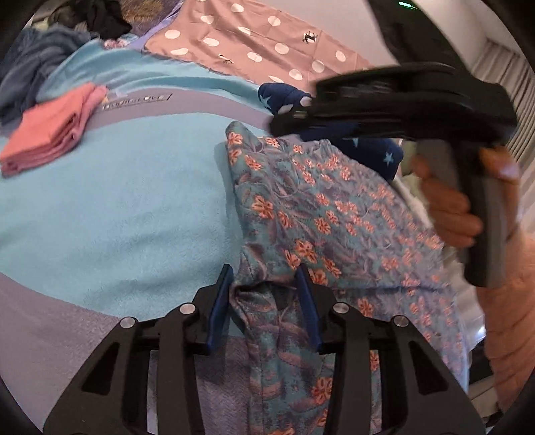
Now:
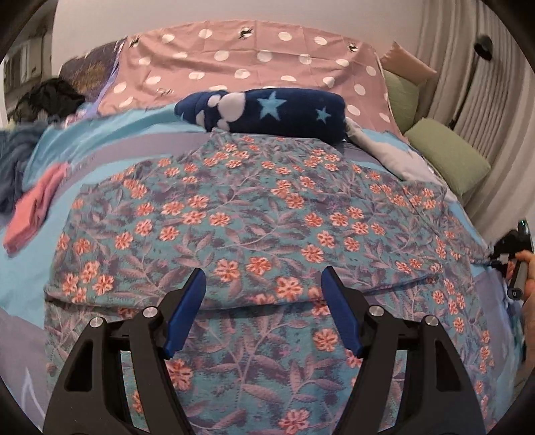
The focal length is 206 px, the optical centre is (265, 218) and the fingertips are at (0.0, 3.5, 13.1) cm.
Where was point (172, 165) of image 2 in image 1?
[305, 156]
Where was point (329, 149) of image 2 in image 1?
[387, 186]
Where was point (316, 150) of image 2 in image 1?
[380, 184]
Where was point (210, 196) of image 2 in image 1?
[357, 206]
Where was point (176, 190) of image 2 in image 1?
[335, 191]
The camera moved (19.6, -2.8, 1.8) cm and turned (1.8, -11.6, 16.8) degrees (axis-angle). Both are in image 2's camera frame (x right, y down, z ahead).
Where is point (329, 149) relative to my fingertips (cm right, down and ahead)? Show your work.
Match in image 1: (387, 186)
Lens distortion: too large to triangulate
Depth ≈ 30.2 cm
Right of the camera ≈ 10.1 cm
Down from the camera ≈ -10.9 cm
From the fingertips = (right, down, depth) - fingertips = (10.1, -10.9, 30.2) - (0.0, 3.5, 13.1) = (10.1, -14.4, 17.1) cm
Between the fingers? no
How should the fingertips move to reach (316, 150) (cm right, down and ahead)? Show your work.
Match in image 1: (380, 184)
Lens distortion: too large to triangulate
Depth ≈ 30.4 cm
Right of the camera ≈ 8.1 cm
Down from the camera ≈ -10.7 cm
From the fingertips = (right, down, depth) - fingertips = (8.1, -10.7, 30.4) - (0.0, 3.5, 13.1) = (8.1, -14.2, 17.3) cm
Between the fingers? no
